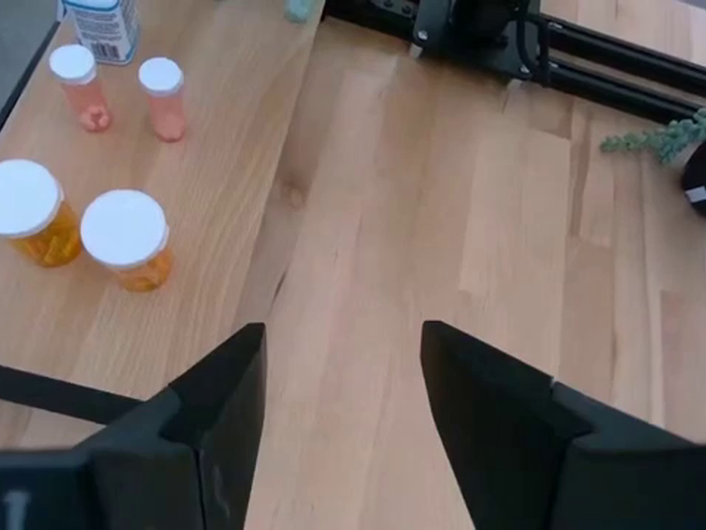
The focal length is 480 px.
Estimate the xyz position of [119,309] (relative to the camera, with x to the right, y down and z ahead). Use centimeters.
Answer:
(-15.3, 2.9, 29.9)

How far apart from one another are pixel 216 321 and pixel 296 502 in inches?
5.46

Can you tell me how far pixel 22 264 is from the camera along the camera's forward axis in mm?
293

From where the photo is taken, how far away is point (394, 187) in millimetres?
431

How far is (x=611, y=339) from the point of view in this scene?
1.412 ft

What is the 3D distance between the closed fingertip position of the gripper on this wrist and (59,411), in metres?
0.120

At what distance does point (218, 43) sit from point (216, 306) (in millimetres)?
226

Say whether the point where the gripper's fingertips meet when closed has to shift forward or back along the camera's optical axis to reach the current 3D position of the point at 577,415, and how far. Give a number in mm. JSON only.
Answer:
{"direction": "back", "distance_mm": 43}

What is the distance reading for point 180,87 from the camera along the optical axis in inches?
11.77

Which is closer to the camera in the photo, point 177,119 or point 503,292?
point 177,119

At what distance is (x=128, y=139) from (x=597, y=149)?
1.457ft

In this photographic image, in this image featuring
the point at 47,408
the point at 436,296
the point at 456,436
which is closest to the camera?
the point at 456,436

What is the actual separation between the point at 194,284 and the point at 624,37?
553 millimetres

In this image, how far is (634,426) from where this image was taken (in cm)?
6.6

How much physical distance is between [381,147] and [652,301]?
0.281m

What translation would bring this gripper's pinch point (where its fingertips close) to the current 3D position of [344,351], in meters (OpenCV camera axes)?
(-0.008, 0.050, 0.262)

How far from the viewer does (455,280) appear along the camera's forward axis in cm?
41.5

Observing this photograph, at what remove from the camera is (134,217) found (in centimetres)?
25.4

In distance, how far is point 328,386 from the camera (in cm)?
36.0

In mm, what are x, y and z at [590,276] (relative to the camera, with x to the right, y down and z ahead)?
(212, 10, 447)

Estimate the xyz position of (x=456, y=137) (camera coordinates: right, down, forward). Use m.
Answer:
(0.098, -0.122, 0.465)

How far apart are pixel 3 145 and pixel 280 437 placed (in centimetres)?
28.7

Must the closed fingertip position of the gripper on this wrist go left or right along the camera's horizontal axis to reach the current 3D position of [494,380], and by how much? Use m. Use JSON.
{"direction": "right", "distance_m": 0.022}

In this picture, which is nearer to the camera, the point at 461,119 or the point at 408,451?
the point at 408,451

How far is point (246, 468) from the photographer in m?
0.083

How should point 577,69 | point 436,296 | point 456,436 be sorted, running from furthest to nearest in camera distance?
point 577,69, point 436,296, point 456,436

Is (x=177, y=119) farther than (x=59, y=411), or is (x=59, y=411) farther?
(x=177, y=119)
